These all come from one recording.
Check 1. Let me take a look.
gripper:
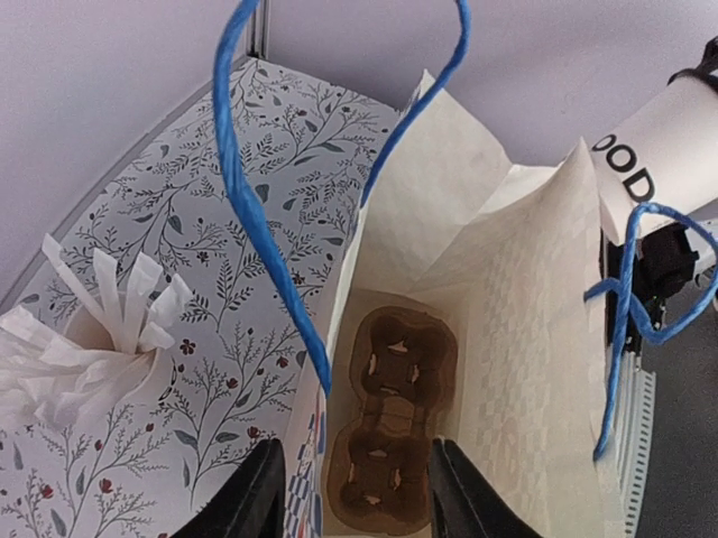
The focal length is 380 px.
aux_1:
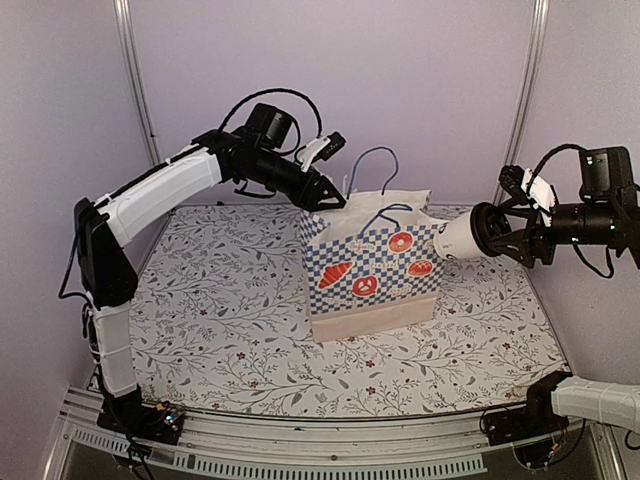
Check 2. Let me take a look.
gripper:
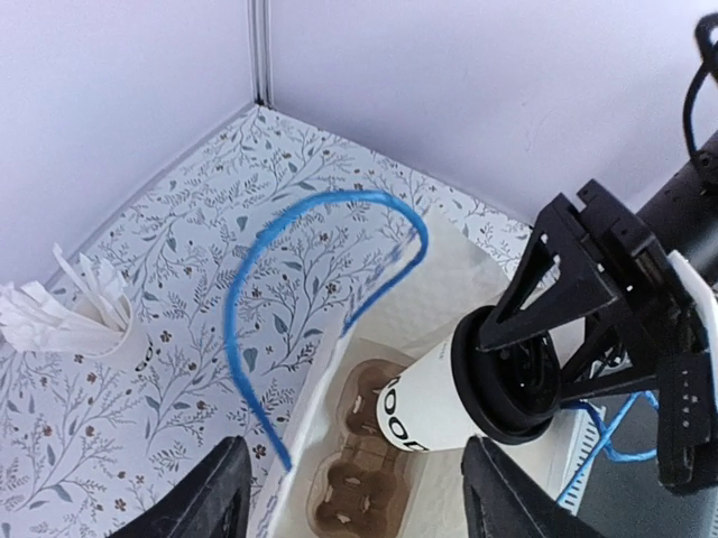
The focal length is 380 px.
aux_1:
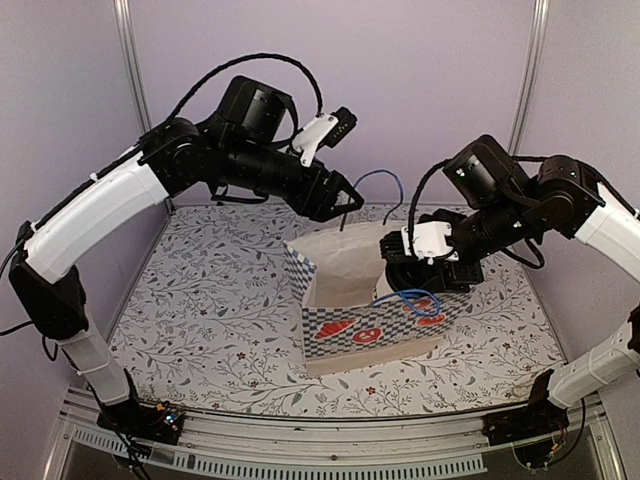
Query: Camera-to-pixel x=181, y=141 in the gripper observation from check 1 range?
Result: About 19.4 inches from the camera.
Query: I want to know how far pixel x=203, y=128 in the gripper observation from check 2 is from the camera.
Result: Pixel x=203, y=128 in the gripper observation from check 2 sits about 27.5 inches away.
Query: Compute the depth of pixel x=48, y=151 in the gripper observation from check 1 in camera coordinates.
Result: That's 13.3 inches.
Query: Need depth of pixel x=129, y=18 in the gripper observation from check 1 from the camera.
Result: It's 13.8 inches away.
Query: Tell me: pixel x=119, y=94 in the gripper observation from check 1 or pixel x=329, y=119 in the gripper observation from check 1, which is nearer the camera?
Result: It's pixel x=119, y=94 in the gripper observation from check 1.
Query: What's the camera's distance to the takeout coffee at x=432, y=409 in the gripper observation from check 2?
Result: Close to 8.4 inches.
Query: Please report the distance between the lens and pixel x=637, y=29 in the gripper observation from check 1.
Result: I'd estimate 14.5 inches.
